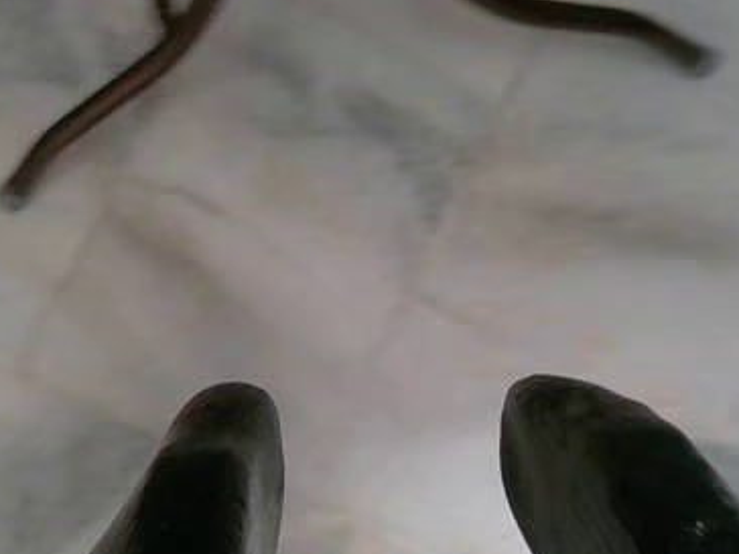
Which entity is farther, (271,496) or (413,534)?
(413,534)

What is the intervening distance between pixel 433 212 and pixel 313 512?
0.280m

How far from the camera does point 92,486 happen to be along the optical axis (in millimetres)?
662

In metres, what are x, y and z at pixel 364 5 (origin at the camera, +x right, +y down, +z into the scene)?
(-0.006, -0.266, 0.836)

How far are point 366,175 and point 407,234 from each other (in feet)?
0.227

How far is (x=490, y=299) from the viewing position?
71.0 cm

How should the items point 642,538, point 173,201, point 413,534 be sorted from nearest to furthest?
point 642,538 < point 413,534 < point 173,201

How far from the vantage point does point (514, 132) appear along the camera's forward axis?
77.3 cm

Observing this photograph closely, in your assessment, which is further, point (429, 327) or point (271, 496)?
point (429, 327)

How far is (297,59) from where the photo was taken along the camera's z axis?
32.10 inches

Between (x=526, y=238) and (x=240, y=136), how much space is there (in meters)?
0.281

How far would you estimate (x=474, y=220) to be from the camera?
2.415 ft

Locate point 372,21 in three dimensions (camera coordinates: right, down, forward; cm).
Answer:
(0.2, -24.7, 82.7)

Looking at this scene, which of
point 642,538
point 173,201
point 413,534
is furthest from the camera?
point 173,201

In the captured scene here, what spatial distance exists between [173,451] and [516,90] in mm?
760

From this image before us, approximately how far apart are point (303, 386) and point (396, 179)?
206 mm

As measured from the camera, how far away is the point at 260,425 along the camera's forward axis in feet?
0.280

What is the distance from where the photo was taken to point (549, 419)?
0.088 metres

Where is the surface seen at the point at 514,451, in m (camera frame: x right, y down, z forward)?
(0.017, 0.021, 0.099)

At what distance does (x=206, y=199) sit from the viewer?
29.92 inches

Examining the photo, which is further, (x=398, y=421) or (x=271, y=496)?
(x=398, y=421)

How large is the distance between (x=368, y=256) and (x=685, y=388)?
11.18 inches

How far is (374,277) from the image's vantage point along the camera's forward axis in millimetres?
717
